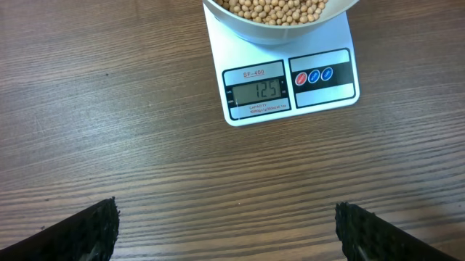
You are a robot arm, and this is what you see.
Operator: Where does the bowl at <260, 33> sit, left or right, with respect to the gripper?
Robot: right
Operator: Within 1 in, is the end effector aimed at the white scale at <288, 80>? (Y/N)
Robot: N
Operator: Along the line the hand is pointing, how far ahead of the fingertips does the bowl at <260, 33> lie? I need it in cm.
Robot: approx. 13.6 cm
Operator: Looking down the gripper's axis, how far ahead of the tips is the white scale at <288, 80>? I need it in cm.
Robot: approx. 18.4 cm
